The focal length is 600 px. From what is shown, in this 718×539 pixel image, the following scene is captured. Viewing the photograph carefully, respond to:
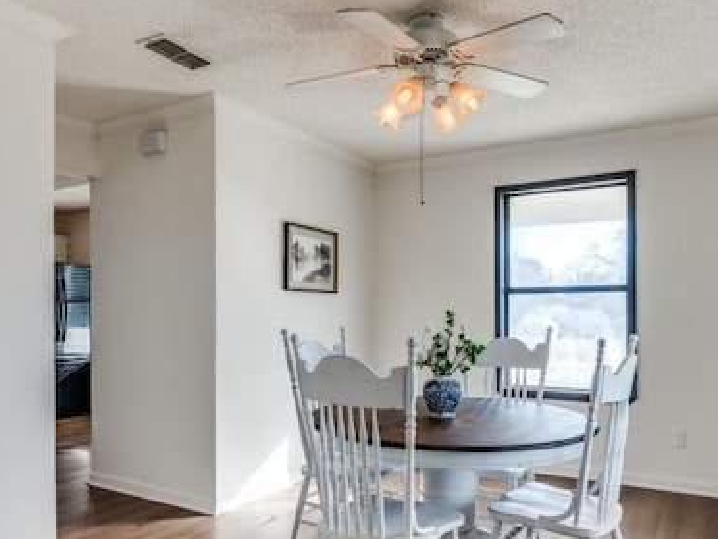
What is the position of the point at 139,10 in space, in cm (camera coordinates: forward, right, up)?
(266, -91, 107)

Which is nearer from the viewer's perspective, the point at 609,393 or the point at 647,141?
the point at 609,393

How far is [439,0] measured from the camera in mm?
2456

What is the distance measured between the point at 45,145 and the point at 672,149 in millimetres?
3645

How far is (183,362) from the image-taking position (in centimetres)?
366

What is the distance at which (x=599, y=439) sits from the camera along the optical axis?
149 inches

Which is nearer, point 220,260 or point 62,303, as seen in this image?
point 220,260

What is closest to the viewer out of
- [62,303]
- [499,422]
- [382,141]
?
[499,422]

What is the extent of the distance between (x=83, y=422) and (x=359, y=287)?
143 inches

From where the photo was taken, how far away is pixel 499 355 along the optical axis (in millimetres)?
3368

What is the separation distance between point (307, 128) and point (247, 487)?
239 cm

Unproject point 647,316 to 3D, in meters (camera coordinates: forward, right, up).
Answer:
(3.92, 1.94, -0.32)

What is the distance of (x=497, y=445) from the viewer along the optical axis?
6.50 ft

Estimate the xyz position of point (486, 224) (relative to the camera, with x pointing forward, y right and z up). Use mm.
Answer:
(4596, 977, 337)

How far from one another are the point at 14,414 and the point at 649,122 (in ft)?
12.9

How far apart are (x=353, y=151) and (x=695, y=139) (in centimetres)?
239

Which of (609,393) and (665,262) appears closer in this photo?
(609,393)

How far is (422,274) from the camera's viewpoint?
15.9ft

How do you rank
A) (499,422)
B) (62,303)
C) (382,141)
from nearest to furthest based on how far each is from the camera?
(499,422)
(382,141)
(62,303)

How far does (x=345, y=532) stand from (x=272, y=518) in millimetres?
1543

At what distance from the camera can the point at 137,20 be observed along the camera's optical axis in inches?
108

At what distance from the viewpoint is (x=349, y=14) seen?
216cm

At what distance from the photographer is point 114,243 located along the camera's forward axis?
13.2ft
